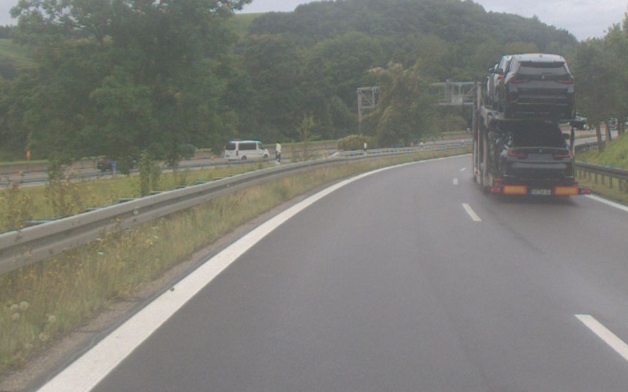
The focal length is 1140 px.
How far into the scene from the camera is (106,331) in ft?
30.2

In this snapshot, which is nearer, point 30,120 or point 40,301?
point 40,301

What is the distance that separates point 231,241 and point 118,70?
109ft

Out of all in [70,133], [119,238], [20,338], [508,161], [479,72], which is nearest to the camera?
[20,338]

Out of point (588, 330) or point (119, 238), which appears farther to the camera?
point (119, 238)

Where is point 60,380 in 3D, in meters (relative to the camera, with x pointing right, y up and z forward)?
(-1.60, -1.11, 7.36)

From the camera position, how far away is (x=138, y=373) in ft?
24.9

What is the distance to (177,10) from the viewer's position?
5110cm

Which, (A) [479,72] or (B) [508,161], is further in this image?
(A) [479,72]

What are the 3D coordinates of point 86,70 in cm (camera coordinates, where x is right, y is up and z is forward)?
(-1072, 566, 5412)

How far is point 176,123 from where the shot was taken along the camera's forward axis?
52072 mm

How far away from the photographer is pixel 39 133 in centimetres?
5164

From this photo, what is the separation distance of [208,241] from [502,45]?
60.5 feet

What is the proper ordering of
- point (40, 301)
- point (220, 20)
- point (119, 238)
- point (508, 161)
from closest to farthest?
point (40, 301), point (119, 238), point (508, 161), point (220, 20)

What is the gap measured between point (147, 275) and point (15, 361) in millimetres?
4384

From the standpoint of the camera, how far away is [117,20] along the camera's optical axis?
50.1 m

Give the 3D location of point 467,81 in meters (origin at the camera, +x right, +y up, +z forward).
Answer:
(4.48, 3.17, 32.94)

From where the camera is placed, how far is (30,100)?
51418mm

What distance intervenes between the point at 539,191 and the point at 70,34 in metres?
31.3

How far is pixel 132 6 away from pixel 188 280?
42.9 meters

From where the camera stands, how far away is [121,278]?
11.1 m

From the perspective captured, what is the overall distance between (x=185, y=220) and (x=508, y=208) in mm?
12711

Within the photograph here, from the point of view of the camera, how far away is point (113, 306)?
10178 millimetres
